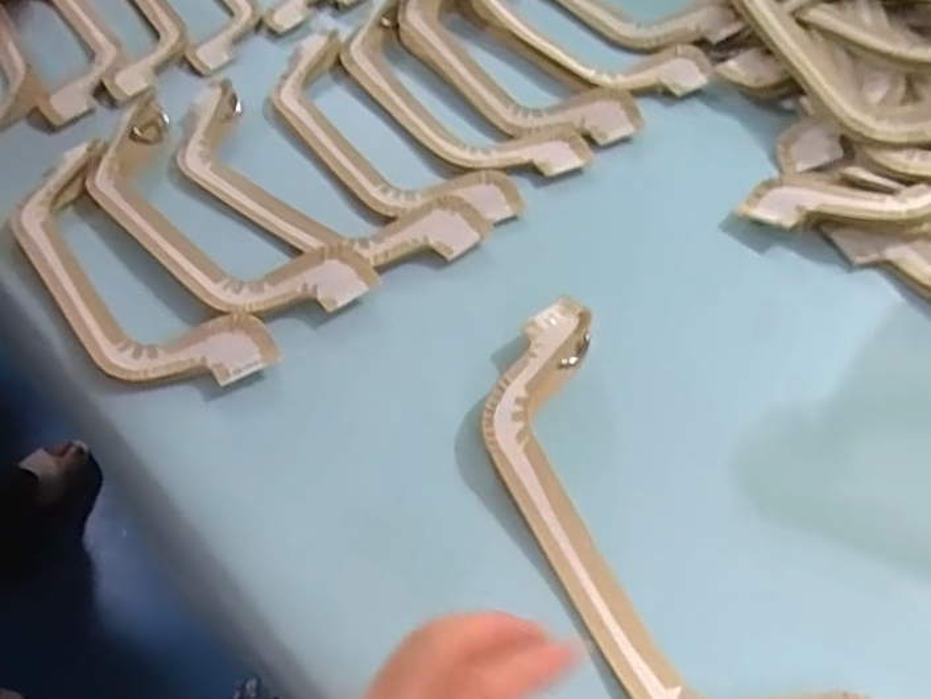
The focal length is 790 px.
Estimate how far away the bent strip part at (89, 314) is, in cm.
49.0
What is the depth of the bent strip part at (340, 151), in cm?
56.8
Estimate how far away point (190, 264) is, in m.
0.506
